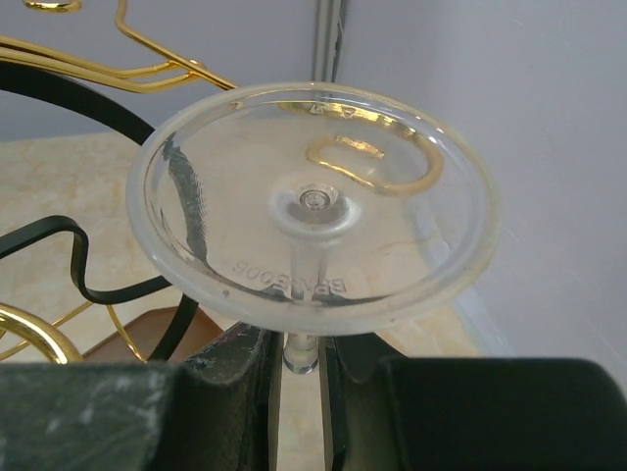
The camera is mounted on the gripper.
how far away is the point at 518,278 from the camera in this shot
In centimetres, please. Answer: Approximately 34.8 centimetres
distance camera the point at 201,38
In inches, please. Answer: Approximately 23.0 inches
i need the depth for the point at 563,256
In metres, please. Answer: Approximately 0.299 metres
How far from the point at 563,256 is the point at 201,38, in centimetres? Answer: Approximately 56.6 centimetres
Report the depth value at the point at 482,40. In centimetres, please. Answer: Approximately 34.3 centimetres
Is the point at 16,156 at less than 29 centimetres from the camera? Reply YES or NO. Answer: NO
